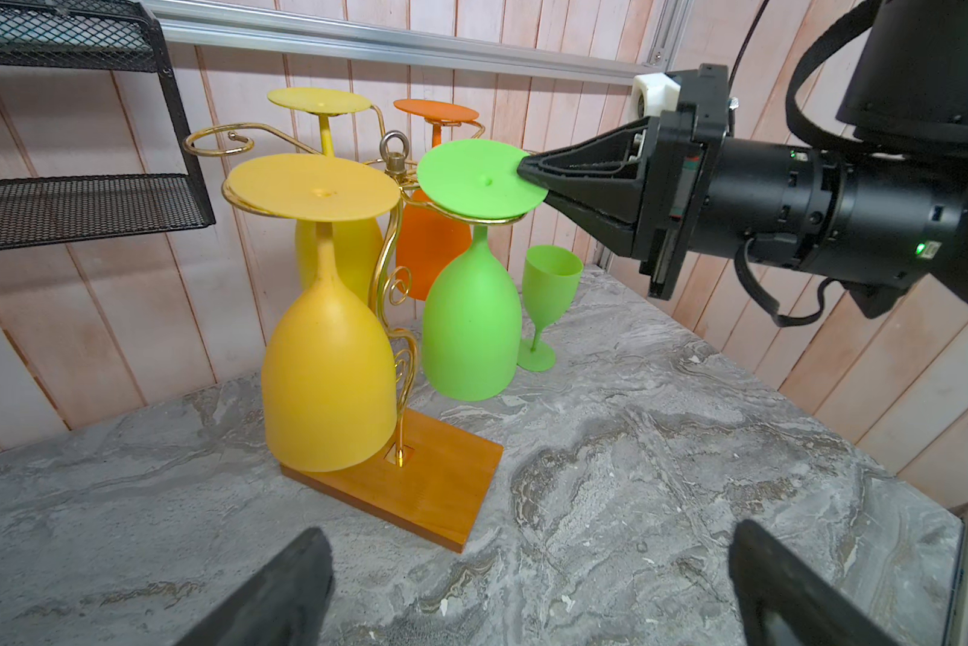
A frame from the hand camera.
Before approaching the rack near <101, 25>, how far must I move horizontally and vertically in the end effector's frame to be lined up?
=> 25.5 cm left, then 12.2 cm up
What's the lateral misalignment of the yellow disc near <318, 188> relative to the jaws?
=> 10.5 cm left
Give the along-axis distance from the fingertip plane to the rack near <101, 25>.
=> 22.5 cm
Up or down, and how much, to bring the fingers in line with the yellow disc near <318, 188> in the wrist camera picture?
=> 4.8 cm up
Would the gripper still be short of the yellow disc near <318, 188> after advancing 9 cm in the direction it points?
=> yes
